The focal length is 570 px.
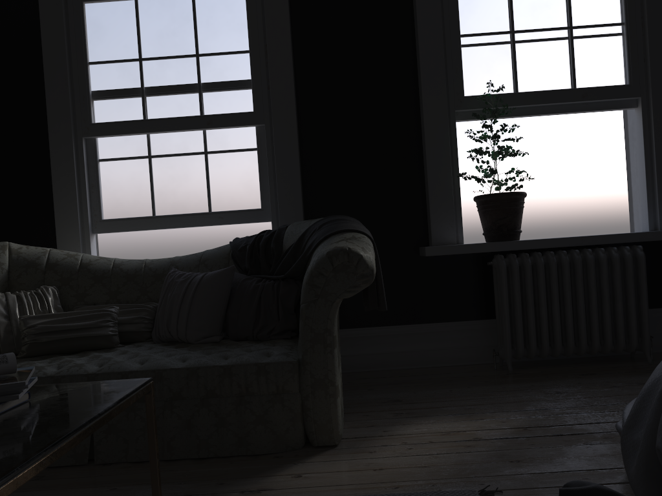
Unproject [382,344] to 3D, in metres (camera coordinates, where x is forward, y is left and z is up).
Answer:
(4.35, -0.39, -0.65)

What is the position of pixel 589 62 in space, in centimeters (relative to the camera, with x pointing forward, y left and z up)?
(423, -191, 146)

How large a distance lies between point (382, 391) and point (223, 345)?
1154mm

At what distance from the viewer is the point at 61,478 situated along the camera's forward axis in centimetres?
255

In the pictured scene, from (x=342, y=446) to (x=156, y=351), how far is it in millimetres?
1155

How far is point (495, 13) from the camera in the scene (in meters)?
4.24

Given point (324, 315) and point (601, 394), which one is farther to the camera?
point (601, 394)

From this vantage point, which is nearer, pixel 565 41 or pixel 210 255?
pixel 210 255

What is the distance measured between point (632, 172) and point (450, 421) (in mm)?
2841

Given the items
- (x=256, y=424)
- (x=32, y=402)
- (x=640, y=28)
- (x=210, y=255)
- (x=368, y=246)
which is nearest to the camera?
(x=32, y=402)

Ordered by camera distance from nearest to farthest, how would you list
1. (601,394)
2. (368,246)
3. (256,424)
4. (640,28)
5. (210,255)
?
(256,424)
(368,246)
(601,394)
(210,255)
(640,28)

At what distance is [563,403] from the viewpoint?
10.4ft

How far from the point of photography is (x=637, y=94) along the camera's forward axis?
421 cm

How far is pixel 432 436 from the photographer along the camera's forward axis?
2754mm

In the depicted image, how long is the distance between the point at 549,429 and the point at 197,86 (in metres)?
3.31

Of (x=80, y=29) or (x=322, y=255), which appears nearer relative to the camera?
(x=322, y=255)

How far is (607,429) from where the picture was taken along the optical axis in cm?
270

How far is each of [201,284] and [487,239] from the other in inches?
81.8

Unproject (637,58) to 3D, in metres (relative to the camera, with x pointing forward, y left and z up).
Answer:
(4.20, -2.24, 1.48)

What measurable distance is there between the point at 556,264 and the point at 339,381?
2.00 m

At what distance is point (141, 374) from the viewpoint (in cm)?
274

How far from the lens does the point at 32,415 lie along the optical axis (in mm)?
1427

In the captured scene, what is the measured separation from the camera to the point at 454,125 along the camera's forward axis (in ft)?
13.9
